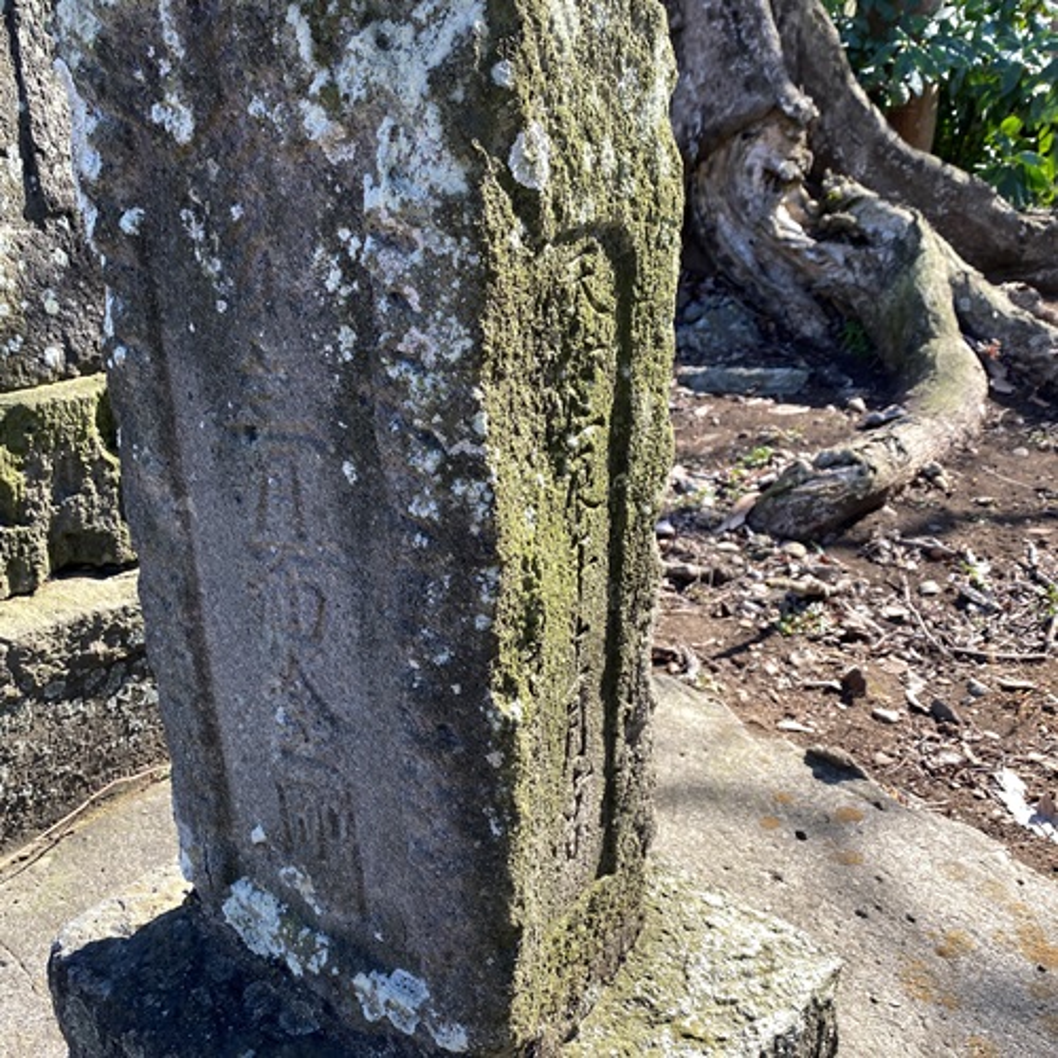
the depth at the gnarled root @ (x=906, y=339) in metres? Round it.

3.0 meters

